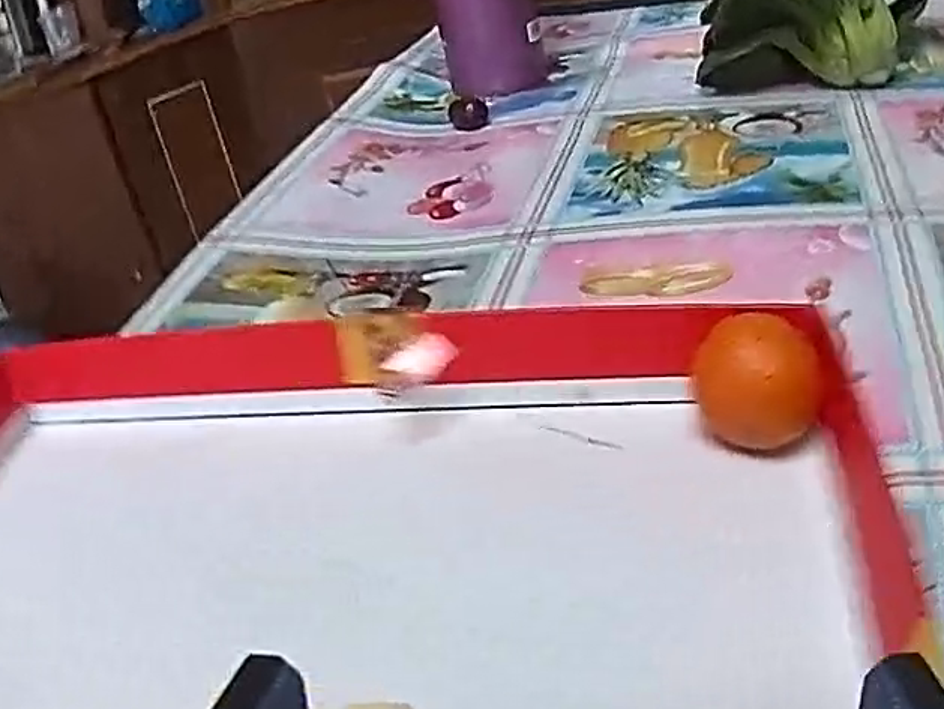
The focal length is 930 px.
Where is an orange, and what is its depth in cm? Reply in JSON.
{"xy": [758, 368], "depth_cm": 22.0}
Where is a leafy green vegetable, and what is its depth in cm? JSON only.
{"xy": [833, 2], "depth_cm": 42.5}
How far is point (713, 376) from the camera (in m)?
0.225
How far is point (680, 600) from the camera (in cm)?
19.6
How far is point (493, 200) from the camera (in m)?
0.404
